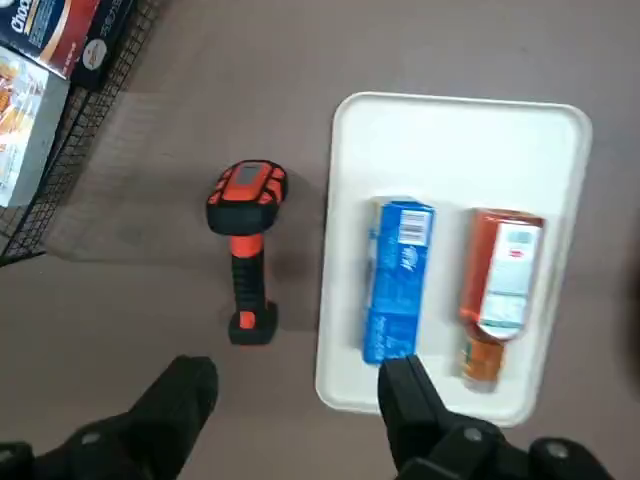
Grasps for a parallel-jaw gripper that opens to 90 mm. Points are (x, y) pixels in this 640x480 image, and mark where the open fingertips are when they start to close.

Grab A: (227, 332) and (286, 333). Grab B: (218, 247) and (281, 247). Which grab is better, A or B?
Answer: B

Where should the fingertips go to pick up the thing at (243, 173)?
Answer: [[226, 251], [274, 256]]

